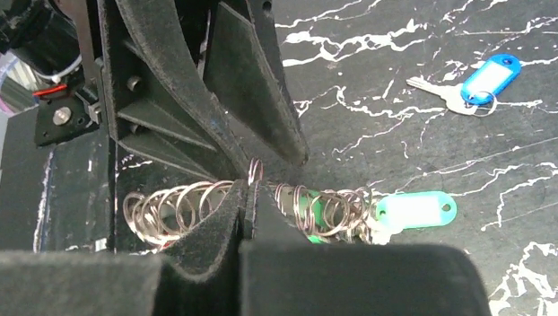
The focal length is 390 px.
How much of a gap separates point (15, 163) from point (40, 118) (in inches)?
1.96

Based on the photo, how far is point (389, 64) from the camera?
1.001ft

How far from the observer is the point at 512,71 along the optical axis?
0.271 m

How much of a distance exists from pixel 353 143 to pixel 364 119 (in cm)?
2.1

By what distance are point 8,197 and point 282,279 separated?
413 mm

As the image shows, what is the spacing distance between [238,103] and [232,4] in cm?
5.4

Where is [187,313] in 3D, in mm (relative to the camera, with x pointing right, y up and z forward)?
(-11, -19, 48)

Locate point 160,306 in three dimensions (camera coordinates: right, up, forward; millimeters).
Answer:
(-11, -14, 36)

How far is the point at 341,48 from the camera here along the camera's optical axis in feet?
1.062

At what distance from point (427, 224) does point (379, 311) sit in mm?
236

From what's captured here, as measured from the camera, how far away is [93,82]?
0.175 meters

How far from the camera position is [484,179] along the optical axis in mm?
251

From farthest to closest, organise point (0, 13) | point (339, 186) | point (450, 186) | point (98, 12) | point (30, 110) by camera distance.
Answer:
point (30, 110), point (0, 13), point (339, 186), point (450, 186), point (98, 12)

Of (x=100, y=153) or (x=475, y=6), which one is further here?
(x=100, y=153)

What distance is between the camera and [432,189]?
257mm

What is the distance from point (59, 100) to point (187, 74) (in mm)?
305

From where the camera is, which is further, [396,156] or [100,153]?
[100,153]

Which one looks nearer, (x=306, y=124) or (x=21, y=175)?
(x=306, y=124)

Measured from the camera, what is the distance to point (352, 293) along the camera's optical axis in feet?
0.104

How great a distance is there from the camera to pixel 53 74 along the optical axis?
0.384 meters

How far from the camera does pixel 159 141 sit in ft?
0.631

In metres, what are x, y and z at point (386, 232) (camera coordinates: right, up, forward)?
(0.069, -0.048, 0.254)

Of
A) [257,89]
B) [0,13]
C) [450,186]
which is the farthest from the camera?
[0,13]
